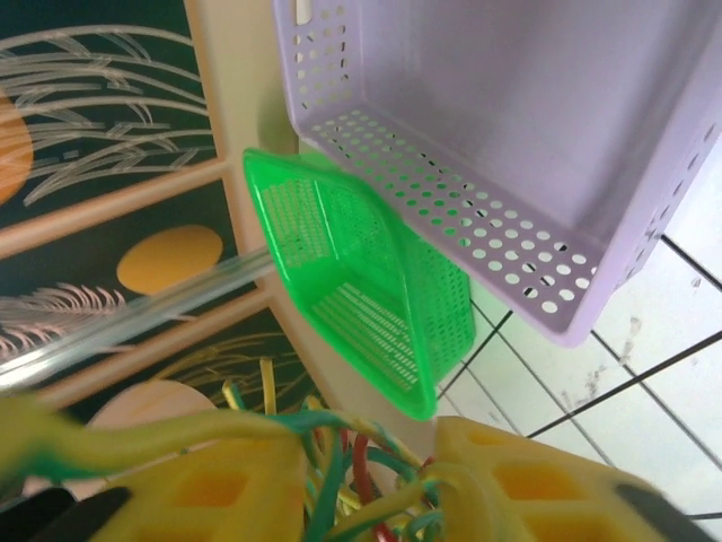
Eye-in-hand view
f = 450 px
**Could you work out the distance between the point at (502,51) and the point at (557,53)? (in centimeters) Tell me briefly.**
Close to 4.2 cm.

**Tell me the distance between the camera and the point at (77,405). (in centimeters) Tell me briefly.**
Somewhere near 73.1 cm.

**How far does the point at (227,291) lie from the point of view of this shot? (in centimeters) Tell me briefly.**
Maybe 86.8 cm.

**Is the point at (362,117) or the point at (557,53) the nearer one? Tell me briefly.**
The point at (557,53) is closer to the camera.

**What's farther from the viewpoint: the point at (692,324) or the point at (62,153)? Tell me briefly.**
My answer is the point at (62,153).

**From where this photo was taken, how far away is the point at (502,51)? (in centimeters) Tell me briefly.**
Around 29.4 cm.

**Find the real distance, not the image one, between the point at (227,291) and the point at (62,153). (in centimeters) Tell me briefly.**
Estimated: 40.1 cm.

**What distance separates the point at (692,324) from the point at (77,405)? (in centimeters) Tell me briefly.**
Best guess: 83.6 cm.

